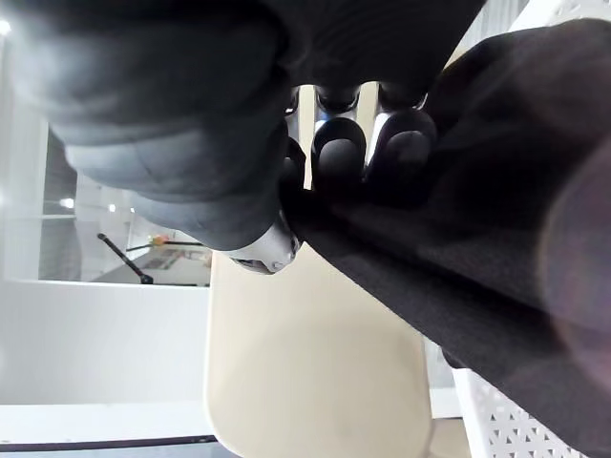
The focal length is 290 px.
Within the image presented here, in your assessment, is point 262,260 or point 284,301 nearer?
point 262,260

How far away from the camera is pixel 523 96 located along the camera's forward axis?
0.268ft

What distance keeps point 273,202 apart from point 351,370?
0.228 m

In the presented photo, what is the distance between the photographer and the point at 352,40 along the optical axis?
0.200 feet

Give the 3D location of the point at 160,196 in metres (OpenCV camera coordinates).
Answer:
(-0.029, -0.009, 0.060)

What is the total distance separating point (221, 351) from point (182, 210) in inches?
10.02

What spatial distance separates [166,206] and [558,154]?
9.9 cm

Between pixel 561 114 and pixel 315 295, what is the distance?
0.782ft

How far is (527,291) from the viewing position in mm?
65

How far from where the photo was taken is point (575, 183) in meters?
0.073

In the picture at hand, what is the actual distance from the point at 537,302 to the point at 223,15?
0.082 meters

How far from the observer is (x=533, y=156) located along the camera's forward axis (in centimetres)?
7.7

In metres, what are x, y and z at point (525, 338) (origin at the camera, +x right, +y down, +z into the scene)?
(0.049, 0.021, 0.061)

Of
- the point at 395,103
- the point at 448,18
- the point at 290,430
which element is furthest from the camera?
the point at 290,430

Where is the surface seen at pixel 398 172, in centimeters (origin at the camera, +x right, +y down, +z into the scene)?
(3.3, -2.2, 9.5)

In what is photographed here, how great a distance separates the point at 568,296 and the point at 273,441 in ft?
0.823

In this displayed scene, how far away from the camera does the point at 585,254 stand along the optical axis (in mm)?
65

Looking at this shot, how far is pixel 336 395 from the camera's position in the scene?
0.829 feet

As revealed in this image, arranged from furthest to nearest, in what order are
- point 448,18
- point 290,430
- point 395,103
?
point 290,430 > point 395,103 > point 448,18

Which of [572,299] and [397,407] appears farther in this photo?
[397,407]

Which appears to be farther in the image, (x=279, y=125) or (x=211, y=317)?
(x=211, y=317)

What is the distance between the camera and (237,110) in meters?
0.049

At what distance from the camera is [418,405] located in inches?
9.81
